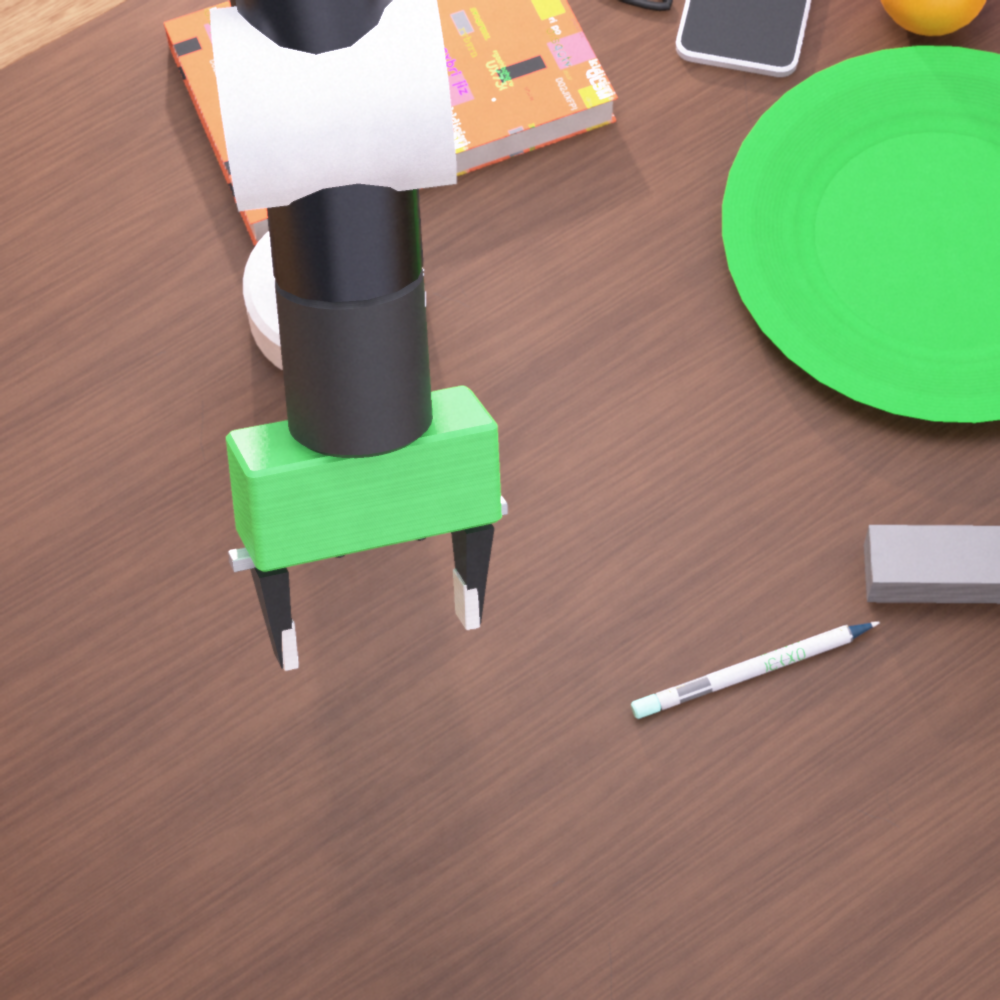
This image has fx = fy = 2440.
Give me the direct distance from the pen at [748, 669] to pixel [289, 5].
0.50 m.
Give me the direct distance from pixel [986, 103] to pixel [259, 211].
0.42 m.
Give me the direct distance from pixel [25, 484] to pixel [760, 7].
0.51 m.
Give me the direct distance from pixel [270, 475] to pixel [984, 282].
0.55 m.
what is distance of the pen at [748, 669] to the camera
1.24 m.
